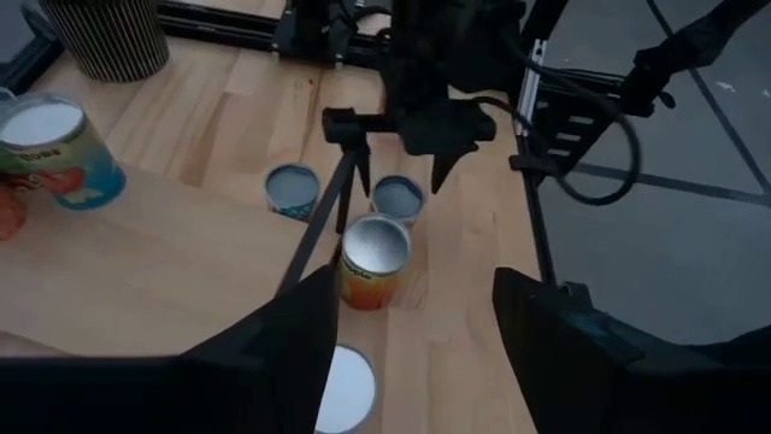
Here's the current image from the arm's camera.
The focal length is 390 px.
To approach the teal-sided can at pixel <54, 144> from its side facing toward the gripper, should you come in from the left or right, in the camera's view?
Answer: right
Which side edge, right or left, could the teal-sided can at pixel <54, 144> reach with the shorter sideways trip?
Answer: left
